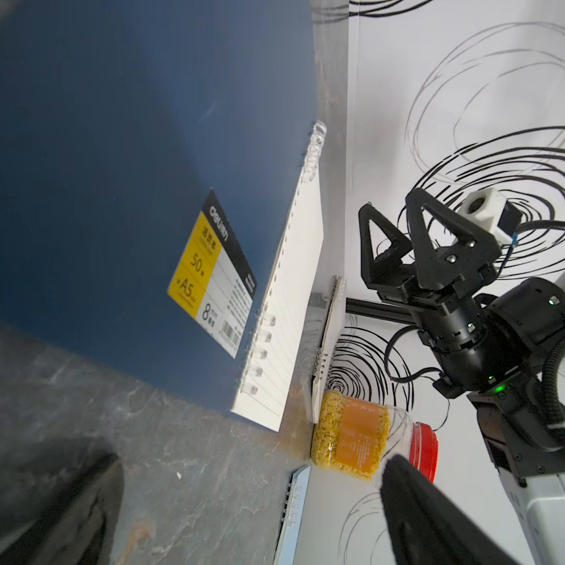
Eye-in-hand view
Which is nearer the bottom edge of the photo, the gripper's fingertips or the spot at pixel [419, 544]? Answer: the spot at pixel [419, 544]
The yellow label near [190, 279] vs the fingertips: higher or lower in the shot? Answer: higher
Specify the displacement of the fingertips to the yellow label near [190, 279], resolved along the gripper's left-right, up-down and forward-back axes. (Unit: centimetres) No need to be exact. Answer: left: 2 cm, up: 4 cm, forward: 4 cm
